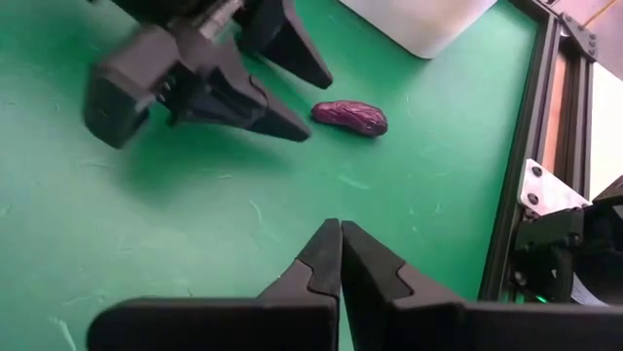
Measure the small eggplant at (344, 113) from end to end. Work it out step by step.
Real size ≈ 5.6 cm
Endpoints: (315, 105), (386, 125)
Size in the image = sqrt((386 - 315)^2 + (125 - 105)^2) = 74 px
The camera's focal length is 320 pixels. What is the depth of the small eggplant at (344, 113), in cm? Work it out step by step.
Distance from the camera = focal length * real size / size in the image = 320 * 5.6 / 74 = 24.2 cm
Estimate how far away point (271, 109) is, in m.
0.182
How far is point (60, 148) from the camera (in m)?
0.169
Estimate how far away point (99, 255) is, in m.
0.155
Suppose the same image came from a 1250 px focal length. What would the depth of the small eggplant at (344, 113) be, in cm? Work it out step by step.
Distance from the camera = focal length * real size / size in the image = 1250 * 5.6 / 74 = 94.6 cm
